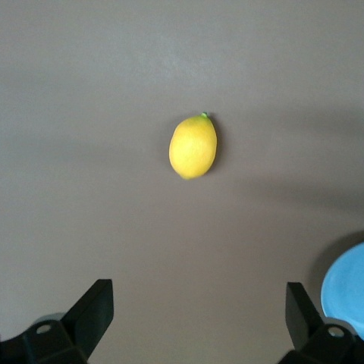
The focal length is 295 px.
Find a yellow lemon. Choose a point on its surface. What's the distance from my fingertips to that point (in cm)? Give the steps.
Where the fingertips would meet: pixel (200, 296), depth ≈ 16.4 cm
Yellow lemon: pixel (193, 146), depth ≈ 37.7 cm
Ahead = object depth − fingertip depth = 37.7 − 16.4 = 21.3 cm
Right of the fingertips ≈ -2.2 cm
Down from the fingertips ≈ -11.2 cm
Total distance = √(ahead² + right² + down²) = √(21.3² + (-2.2)² + (-11.2)²) = 24.2 cm
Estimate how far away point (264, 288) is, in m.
0.488
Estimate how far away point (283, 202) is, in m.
0.440
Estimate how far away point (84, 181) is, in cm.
48.0
